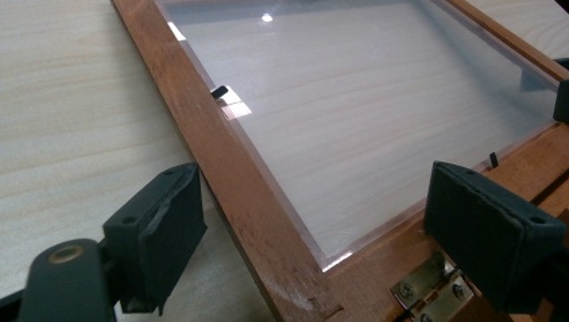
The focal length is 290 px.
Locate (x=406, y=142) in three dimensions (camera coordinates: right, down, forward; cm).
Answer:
(7.6, -1.2, 18.3)

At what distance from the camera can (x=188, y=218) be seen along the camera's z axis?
0.081 meters

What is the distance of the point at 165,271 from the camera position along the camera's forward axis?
0.226 ft

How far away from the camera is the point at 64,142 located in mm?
121

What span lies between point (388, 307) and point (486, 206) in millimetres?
38

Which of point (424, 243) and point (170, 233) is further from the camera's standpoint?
point (424, 243)

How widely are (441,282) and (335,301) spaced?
0.034m

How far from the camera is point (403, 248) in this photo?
93mm

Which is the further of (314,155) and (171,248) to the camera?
(314,155)

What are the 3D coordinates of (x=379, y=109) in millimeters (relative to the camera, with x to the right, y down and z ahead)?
(61, -33, 189)

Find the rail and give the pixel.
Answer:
(201, 134)

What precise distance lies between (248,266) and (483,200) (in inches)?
2.54

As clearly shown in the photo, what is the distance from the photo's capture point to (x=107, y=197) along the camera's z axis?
0.117 metres

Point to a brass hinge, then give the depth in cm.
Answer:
[429,287], 8.7 cm

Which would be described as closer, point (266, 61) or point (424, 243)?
point (424, 243)

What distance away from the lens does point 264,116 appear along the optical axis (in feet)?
0.518

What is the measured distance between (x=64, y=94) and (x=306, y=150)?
0.116 meters

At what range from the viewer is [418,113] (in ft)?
0.652

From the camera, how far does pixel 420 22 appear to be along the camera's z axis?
0.837ft
